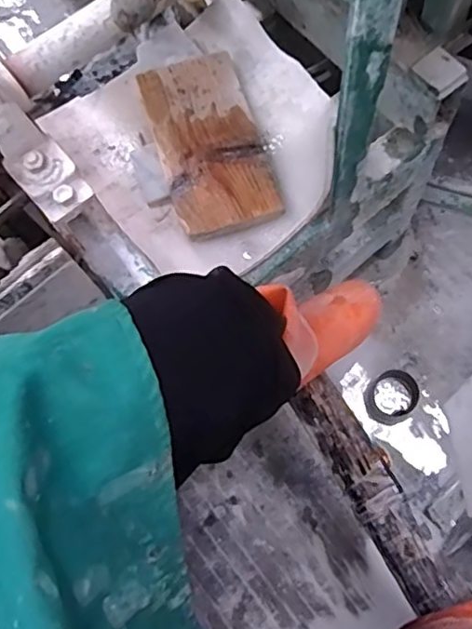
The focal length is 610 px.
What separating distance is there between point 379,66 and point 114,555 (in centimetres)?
42.6

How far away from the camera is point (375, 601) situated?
0.968 metres

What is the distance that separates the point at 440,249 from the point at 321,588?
62.9cm

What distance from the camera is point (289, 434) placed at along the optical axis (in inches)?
41.37

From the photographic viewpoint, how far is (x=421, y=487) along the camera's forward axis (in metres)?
1.001

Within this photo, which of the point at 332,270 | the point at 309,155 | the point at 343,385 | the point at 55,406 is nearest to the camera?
the point at 55,406

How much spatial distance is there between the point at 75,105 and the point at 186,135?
6.48 inches

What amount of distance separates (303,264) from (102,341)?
458 millimetres

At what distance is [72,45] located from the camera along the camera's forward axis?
22.47 inches

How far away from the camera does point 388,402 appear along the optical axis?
1.049 metres

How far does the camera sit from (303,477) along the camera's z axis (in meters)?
1.036

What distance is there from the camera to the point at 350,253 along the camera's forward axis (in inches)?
37.11

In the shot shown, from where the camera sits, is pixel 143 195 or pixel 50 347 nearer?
pixel 50 347

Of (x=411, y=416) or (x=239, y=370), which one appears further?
(x=411, y=416)

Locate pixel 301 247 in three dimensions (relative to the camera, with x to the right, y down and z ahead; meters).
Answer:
(0.081, -0.083, 0.752)

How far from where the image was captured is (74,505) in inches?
13.84

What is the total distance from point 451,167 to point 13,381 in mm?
1020

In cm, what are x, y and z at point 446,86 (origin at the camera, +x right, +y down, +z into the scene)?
(23.8, -25.8, 66.9)

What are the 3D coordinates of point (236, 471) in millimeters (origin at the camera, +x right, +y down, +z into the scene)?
(2, 264, 1047)

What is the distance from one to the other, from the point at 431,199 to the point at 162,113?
1.966ft

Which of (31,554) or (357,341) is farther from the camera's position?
(357,341)

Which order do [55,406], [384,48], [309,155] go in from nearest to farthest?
[55,406], [384,48], [309,155]

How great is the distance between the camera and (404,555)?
2.232ft
